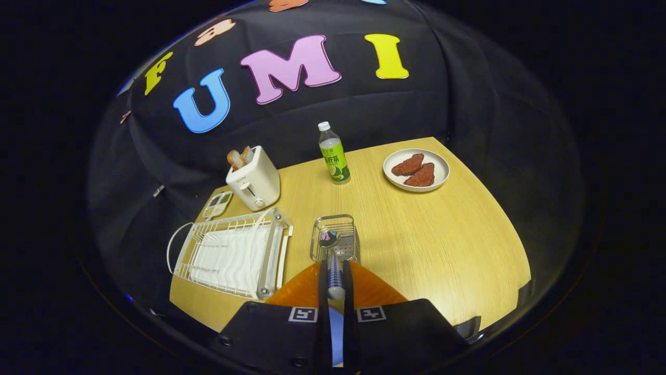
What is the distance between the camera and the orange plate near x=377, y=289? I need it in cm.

9.0 centimeters or so.

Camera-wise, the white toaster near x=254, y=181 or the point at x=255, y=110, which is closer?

The white toaster near x=254, y=181 sits closer.

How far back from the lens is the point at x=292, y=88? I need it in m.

That's 0.514 meters.

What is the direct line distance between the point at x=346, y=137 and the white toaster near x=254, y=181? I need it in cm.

Around 44.5 centimeters, point to point.

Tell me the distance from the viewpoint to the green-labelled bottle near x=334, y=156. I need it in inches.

Approximately 17.3 inches.

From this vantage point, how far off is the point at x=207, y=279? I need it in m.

It's about 0.334 meters away.

